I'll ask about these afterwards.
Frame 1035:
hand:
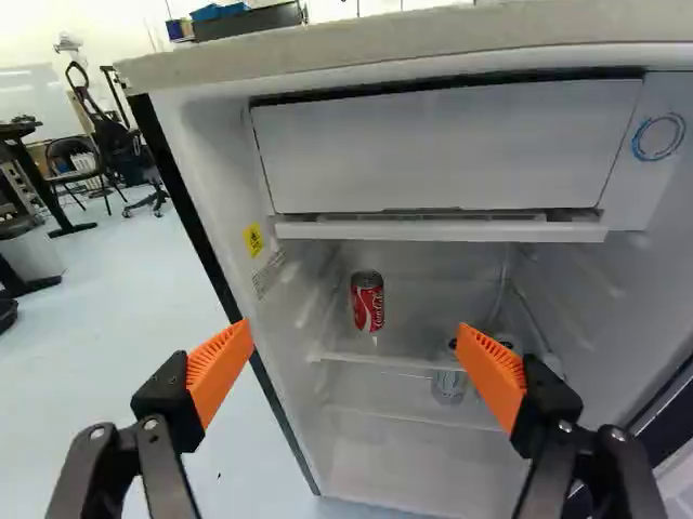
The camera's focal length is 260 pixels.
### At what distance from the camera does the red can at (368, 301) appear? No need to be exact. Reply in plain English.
Close to 18 inches.

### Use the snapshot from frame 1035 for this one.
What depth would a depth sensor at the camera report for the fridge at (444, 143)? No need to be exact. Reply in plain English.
It's about 9 inches away.

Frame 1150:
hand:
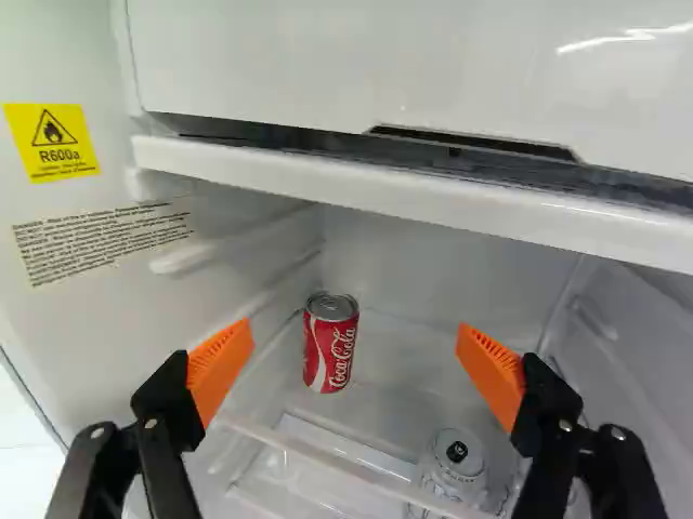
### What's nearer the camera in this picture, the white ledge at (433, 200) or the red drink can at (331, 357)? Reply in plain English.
The white ledge sits closer.

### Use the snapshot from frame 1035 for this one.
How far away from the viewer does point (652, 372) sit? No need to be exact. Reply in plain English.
Close to 9 inches.

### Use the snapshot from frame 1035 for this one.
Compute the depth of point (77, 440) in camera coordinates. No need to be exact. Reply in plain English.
It's about 4 inches away.

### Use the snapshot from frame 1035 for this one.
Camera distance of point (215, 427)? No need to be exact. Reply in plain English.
Somewhere near 29 inches.

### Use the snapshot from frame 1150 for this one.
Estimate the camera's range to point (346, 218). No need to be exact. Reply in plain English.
I'd say 16 inches.

